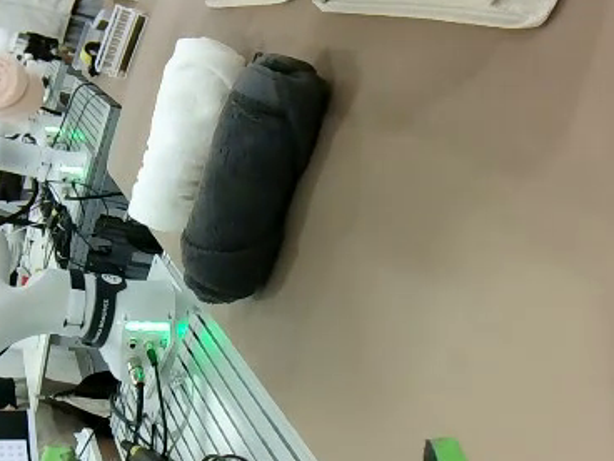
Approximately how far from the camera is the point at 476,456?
301 millimetres

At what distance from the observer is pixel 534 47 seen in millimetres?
329

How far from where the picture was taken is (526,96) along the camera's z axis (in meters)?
0.329

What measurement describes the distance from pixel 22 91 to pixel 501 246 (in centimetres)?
56.8

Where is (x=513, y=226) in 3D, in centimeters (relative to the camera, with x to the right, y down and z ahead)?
(11.2, -0.4, 32.0)

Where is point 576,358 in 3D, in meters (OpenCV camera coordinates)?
(0.130, 0.058, 0.268)

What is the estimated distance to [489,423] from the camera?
0.986ft

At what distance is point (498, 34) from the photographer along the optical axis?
356 millimetres

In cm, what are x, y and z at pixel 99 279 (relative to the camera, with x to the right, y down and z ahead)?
(-34.6, 7.8, 97.1)

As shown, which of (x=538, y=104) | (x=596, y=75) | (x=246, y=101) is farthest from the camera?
(x=246, y=101)

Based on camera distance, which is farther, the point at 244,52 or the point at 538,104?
the point at 244,52

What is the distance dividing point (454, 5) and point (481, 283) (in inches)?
7.10

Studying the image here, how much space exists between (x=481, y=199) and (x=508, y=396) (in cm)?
11.3

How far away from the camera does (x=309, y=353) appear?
1.470 feet

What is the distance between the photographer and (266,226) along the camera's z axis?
49.4cm

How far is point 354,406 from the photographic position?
1.287ft

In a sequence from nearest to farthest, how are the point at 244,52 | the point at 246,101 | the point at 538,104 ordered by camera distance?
the point at 538,104, the point at 246,101, the point at 244,52

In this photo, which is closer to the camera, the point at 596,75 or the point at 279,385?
the point at 596,75

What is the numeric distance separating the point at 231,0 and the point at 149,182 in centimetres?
25.6

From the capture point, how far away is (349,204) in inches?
17.63

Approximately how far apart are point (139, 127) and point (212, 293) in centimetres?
55.0

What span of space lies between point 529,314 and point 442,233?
8.4 centimetres

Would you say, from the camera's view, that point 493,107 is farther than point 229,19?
No
